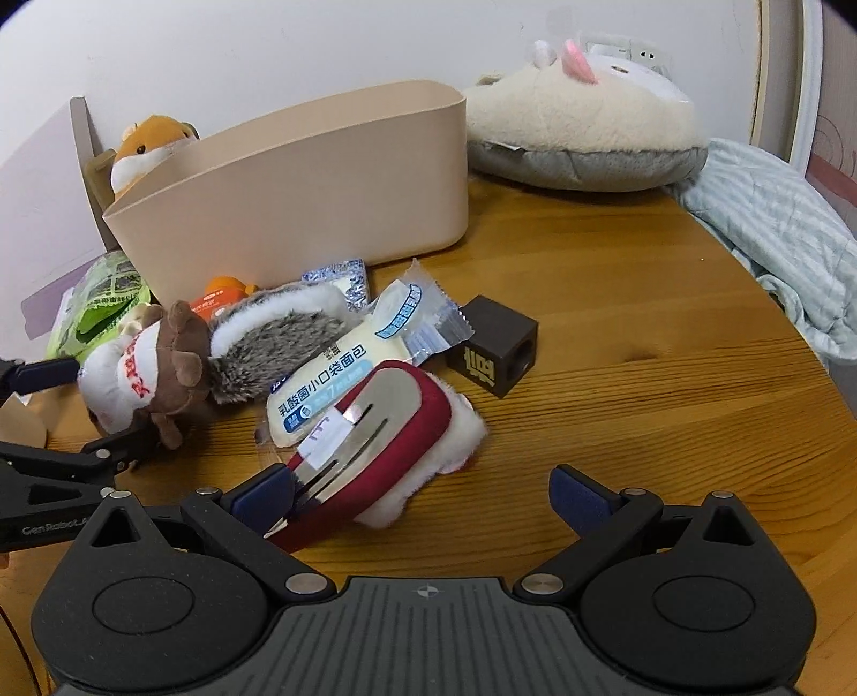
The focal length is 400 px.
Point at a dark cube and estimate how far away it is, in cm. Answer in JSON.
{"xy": [498, 354], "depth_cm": 18.4}
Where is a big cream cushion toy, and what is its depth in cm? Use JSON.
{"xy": [540, 126], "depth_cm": 28.3}
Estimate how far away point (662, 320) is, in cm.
22.7
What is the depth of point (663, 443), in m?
0.17
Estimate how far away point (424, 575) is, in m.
0.15
